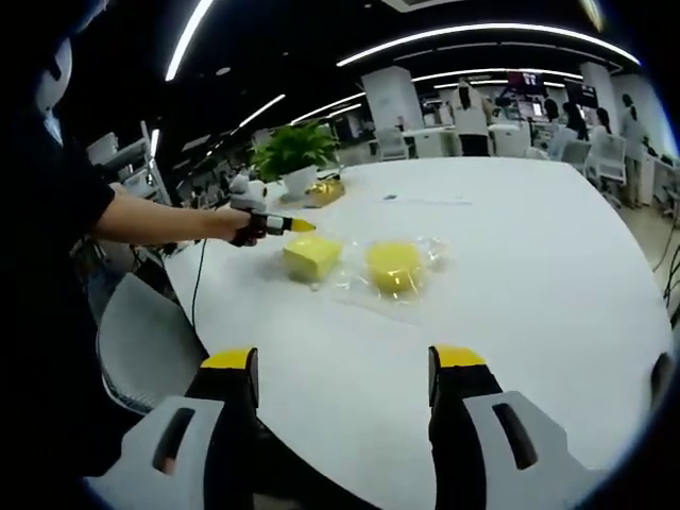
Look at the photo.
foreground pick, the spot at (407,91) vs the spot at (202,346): The spot at (202,346).
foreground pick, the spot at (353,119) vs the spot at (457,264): The spot at (457,264).
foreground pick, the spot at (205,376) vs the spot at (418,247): The spot at (205,376).
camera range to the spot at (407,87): 4236mm.
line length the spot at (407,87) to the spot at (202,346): 5999mm.
